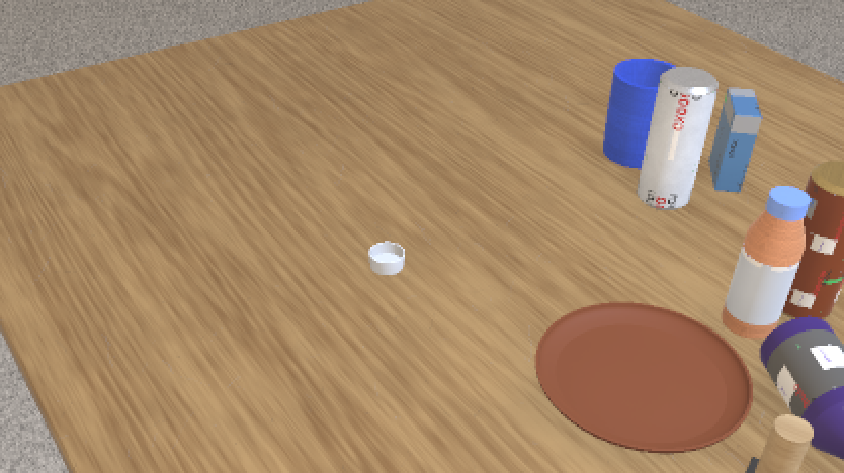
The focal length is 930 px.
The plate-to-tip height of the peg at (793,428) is 6.6 cm.
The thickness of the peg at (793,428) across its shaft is 2.5 cm.
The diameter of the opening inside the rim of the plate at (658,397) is 16.3 cm.
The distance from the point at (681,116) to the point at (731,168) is 11.7 cm.
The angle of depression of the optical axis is 35°.
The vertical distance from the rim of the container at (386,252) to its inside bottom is 1.1 cm.
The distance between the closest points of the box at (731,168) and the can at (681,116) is 3.3 cm.
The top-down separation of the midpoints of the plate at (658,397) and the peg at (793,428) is 13.3 cm.
